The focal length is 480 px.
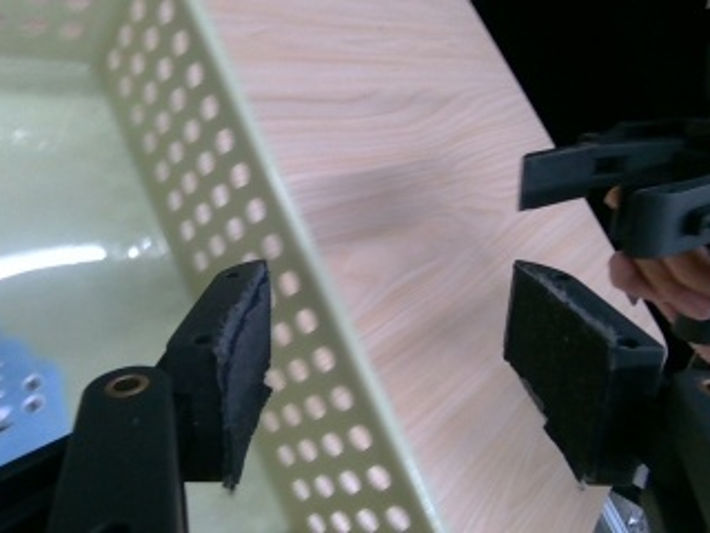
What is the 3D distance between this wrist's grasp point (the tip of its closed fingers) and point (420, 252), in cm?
23.9

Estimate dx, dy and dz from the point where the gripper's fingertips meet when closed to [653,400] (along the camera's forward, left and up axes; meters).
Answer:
(-0.044, -0.035, -0.012)

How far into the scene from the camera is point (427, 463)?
0.28 meters

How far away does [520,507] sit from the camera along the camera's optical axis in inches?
12.18

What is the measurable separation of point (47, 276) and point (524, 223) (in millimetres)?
405

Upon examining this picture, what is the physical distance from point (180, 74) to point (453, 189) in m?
0.27

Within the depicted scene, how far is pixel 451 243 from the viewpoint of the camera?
37.8cm

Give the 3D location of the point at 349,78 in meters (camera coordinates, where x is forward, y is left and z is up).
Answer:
(0.376, 0.004, 0.147)

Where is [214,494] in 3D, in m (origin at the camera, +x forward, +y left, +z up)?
(0.198, 0.058, -0.094)

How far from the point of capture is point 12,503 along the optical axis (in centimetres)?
5.7

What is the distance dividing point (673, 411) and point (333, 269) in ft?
0.76

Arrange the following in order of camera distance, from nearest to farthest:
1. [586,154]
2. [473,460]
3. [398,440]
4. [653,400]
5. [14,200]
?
1. [653,400]
2. [398,440]
3. [14,200]
4. [586,154]
5. [473,460]

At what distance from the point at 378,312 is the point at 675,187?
0.17 metres

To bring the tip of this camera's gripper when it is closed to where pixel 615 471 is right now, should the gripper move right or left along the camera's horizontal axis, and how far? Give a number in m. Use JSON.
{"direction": "right", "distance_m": 0.031}

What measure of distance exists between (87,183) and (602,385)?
8.55 inches

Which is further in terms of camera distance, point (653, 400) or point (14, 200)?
point (14, 200)

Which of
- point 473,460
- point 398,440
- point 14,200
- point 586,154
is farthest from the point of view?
point 473,460

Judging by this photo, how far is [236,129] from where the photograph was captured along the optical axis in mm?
179

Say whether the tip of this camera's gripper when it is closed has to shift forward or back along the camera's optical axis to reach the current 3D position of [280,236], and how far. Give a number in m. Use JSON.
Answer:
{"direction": "forward", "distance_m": 0.062}

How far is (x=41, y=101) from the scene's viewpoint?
0.697ft

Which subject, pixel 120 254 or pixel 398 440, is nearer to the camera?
pixel 398 440

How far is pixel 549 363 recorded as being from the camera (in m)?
0.09

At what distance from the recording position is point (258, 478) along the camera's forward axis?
0.21 metres

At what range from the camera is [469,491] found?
28.7 cm

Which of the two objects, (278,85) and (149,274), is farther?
(278,85)

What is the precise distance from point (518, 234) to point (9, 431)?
1.347 feet

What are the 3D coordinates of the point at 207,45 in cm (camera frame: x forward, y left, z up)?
(18.1, 5.6, 8.4)
